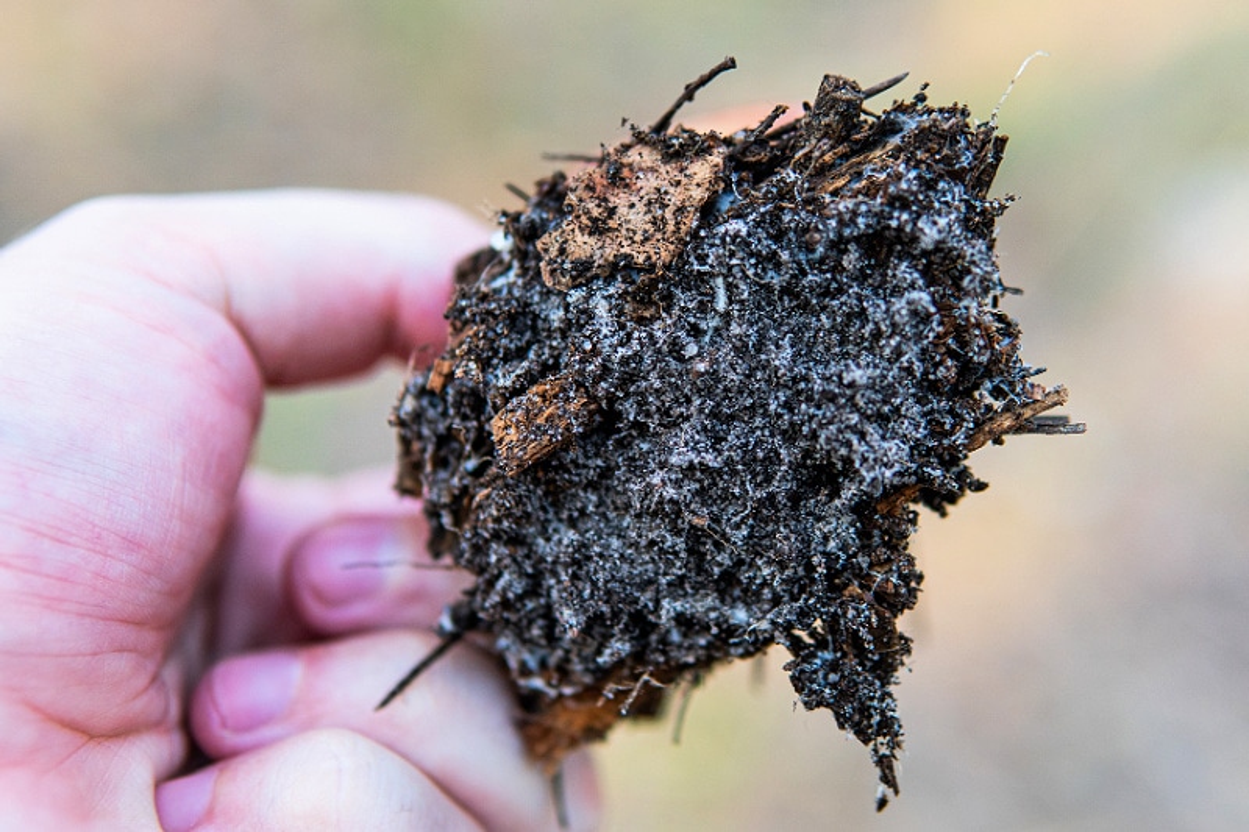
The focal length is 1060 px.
How far back from the lens is the brown bark piece seen at (628, 214) in centimetres? Answer: 11.7 cm, roughly.
For this image, determine the depth of the small stick seen at (422, 667). Use centimetres. Answer: 15.3 cm from the camera.
dist the brown bark piece seen at (628, 214) to the small stick seen at (422, 667) in centimetres? Answer: My estimate is 7.5 cm.
camera to the surface at (656, 639) distance pls
Use centimetres. Answer: 12.8 cm, roughly.
Quick check: how far is the surface at (89, 512) from the surface at (683, 640) in centimetres? Answer: Close to 7.1 cm.
What's the range from the camera to the surface at (89, 512) in centimetres? Answer: It's 12.4 cm away.
how far away is the surface at (656, 639) from the surface at (17, 309)
Use centimetres. Answer: Estimated: 8.8 cm.
Work out how far the surface at (683, 640) is from the camera's viewpoint. Use centimetres. Answer: It's about 12.7 cm away.
